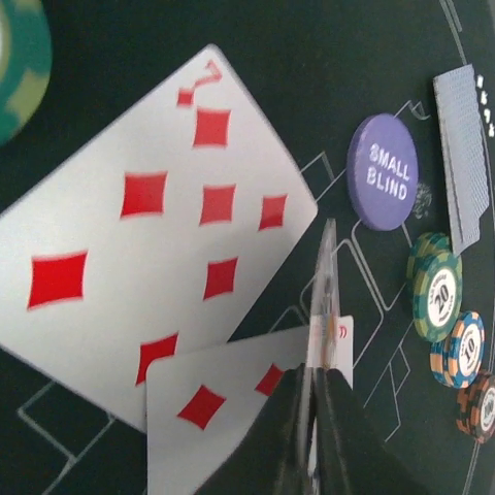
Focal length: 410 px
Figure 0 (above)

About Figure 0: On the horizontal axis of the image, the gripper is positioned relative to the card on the right.
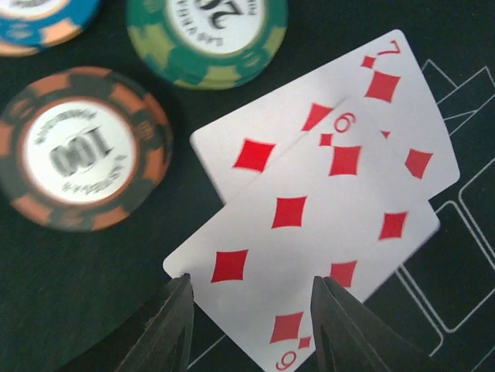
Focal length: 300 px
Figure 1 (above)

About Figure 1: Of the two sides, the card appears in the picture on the right.
